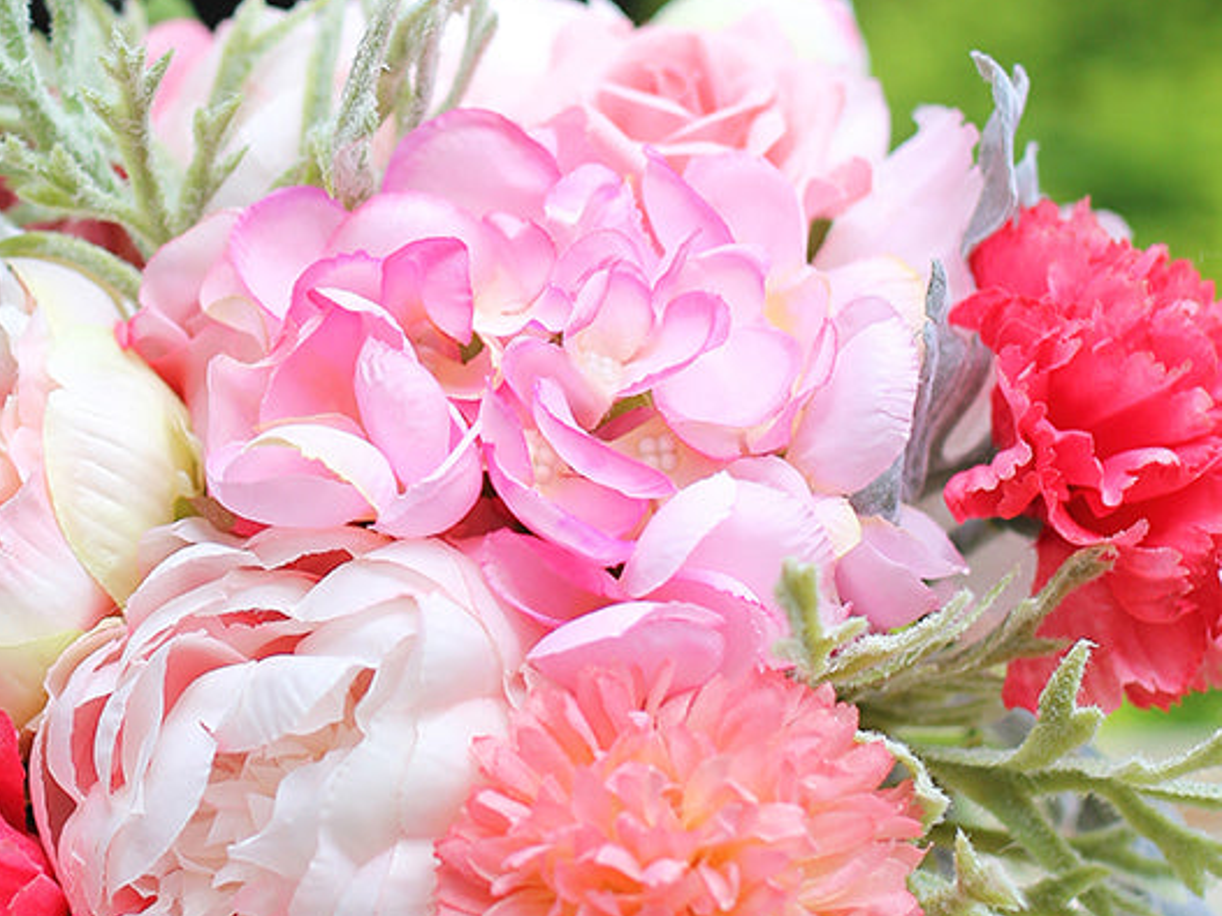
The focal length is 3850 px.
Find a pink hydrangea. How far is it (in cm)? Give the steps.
Pixel: (527, 342)
Edges: (137, 342), (917, 335)
Size in the image = sqrt((917 - 137)^2 + (342 - 335)^2) = 780 px
Actual size: about 10.6 cm
Depth = focal length * actual size / size in the image = 3850 * 10.6 / 780 = 52.3 cm
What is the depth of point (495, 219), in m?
0.53
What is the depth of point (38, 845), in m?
0.52
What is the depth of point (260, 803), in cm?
49.7
